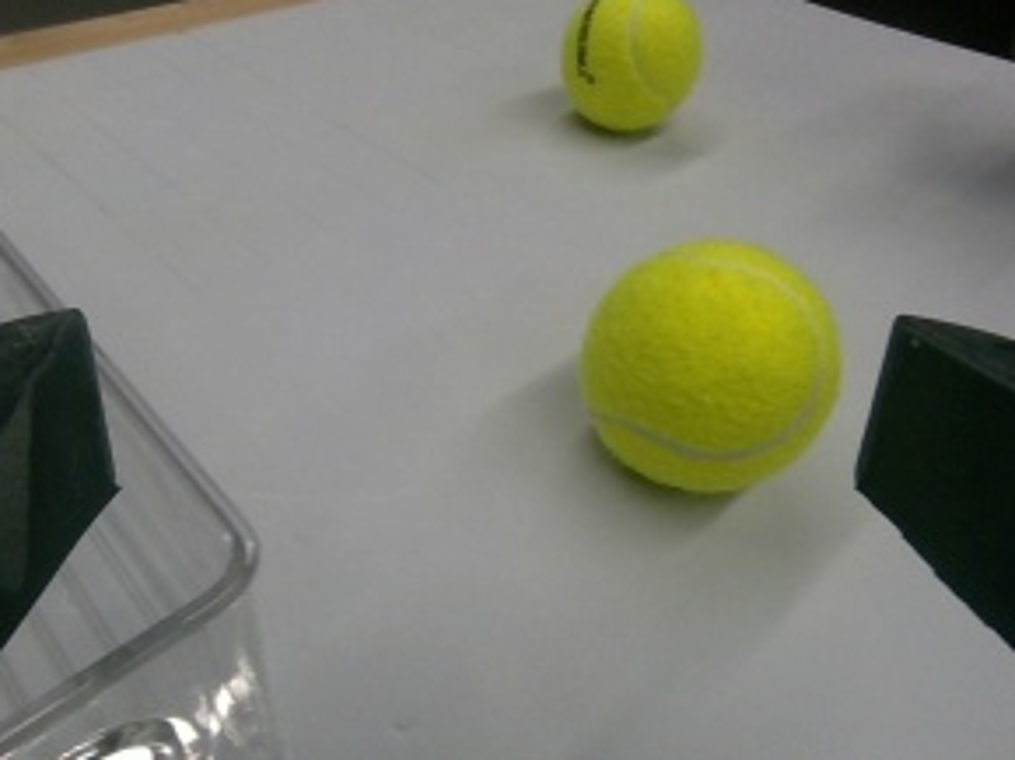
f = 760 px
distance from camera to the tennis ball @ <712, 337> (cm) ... 17.4
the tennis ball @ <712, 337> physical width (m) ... 0.061
